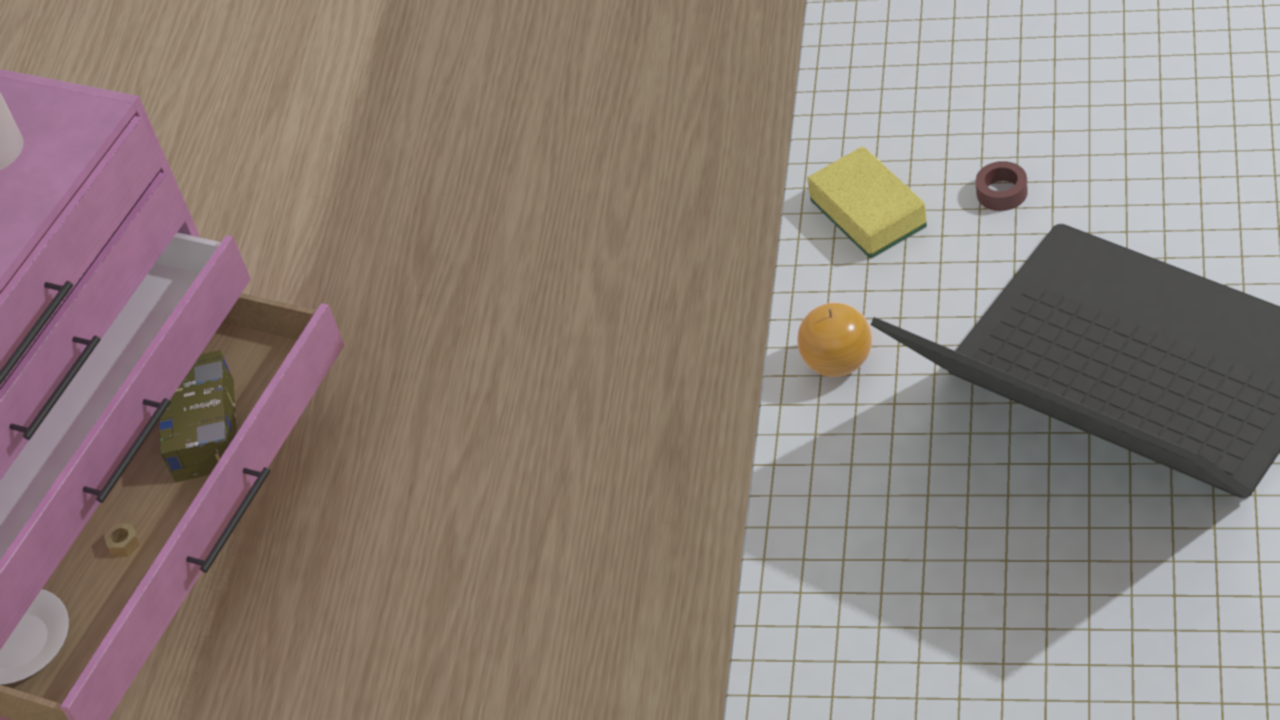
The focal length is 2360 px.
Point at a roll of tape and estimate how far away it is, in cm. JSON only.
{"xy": [997, 175], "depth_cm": 230.4}
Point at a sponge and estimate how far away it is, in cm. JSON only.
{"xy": [867, 202], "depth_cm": 227.4}
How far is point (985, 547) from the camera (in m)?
2.029
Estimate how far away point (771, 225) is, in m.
3.469
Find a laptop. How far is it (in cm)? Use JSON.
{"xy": [1131, 357], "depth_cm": 212.4}
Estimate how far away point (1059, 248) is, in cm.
222.4
